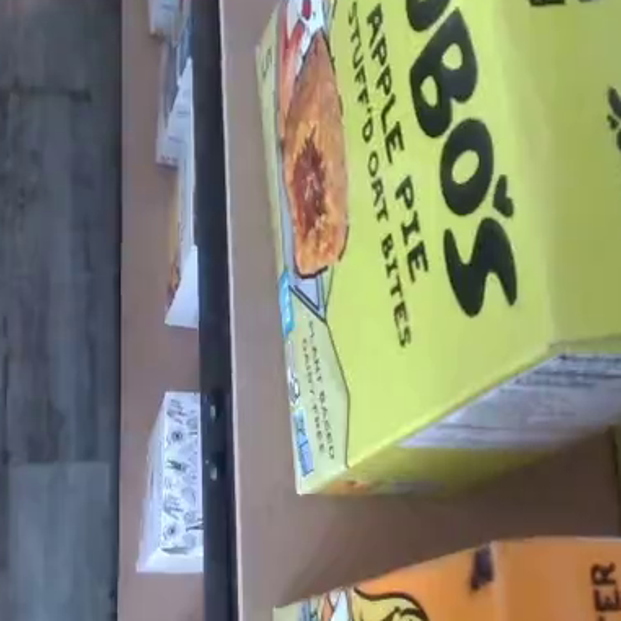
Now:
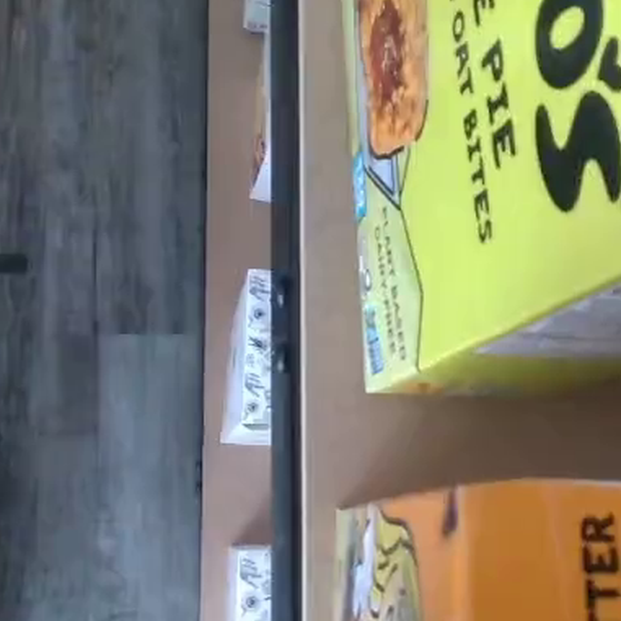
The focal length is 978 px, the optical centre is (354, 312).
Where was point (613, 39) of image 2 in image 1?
[503, 177]
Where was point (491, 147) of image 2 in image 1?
[406, 265]
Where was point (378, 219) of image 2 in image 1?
[305, 332]
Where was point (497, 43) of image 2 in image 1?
[408, 178]
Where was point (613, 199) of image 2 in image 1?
[511, 304]
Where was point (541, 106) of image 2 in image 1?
[448, 230]
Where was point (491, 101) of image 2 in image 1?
[405, 226]
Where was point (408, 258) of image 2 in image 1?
[334, 365]
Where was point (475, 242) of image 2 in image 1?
[396, 346]
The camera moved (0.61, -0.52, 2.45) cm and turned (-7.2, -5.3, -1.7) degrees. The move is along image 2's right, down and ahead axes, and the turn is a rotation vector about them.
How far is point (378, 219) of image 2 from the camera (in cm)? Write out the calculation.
In image 1: (305, 332)
Lens distortion: small
With the camera's turn undone = (305, 332) rotated by (7.2, 5.3, 1.7) degrees = (397, 209)
Disparity in x = 397 - 378 = 19 px
Pixels from centre = 397 - 354 = 43 px
Depth = (focal length * move right - pixels from centre * move ahead) / disparity = (978 * 0.61 - 43 * 2.45) / 19 = (596.58 - 105.35) / 19 = 491.23 / 19 = 25.9 cm
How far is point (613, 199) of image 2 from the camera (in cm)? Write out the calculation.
In image 1: (511, 304)
Lens distortion: small
With the camera's turn undone = (511, 304) rotated by (7.2, 5.3, 1.7) degrees = (609, 185)
Disparity in y = 185 - 199 = -14 px
Pixels from centre = 185 - 312 = -127 px
Depth = (focal length * move down - pixels from centre * move ahead) / disparity = (978 * (-0.52) - (-127) * 2.45) / (-14) = (-508.56 - (-311.15)) / (-14) = -197.41 / (-14) = 14.1 cm
